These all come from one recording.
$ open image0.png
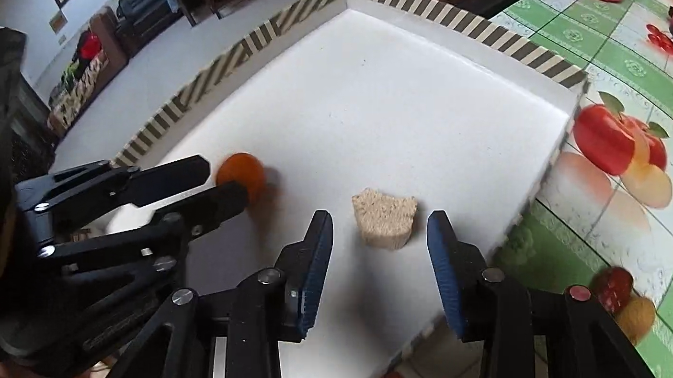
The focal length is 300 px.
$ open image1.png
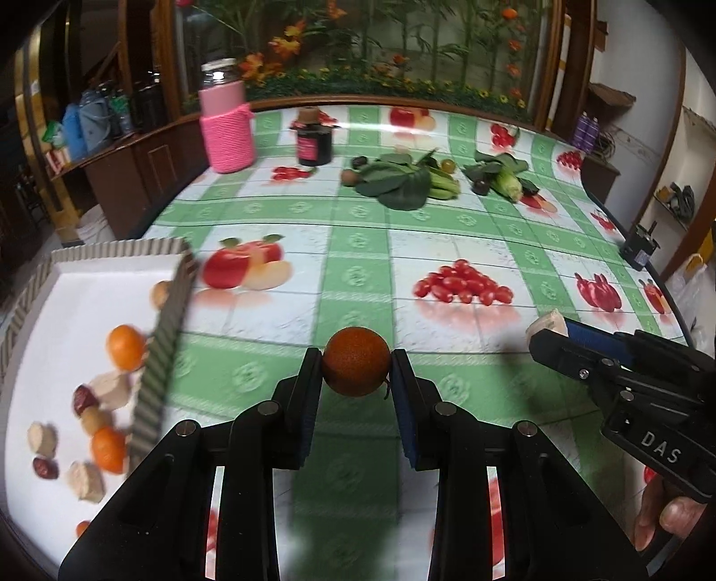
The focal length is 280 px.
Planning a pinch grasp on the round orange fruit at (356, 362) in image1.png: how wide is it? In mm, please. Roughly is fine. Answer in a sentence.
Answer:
For the round orange fruit at (356, 362) in image1.png, the width is 28 millimeters.
